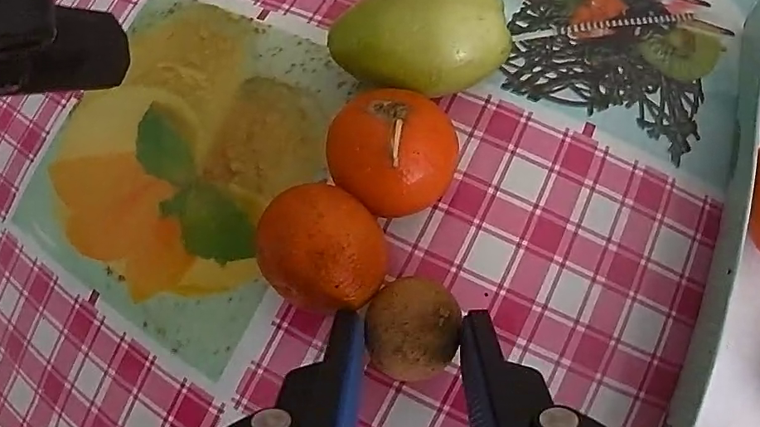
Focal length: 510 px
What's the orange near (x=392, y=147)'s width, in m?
Just about 0.035 m.
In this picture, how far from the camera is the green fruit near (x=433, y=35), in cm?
Estimated at 13.4 cm.
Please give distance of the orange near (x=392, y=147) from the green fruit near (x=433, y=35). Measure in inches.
Roughly 1.4 in.
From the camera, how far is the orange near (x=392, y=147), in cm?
About 12.3 cm.
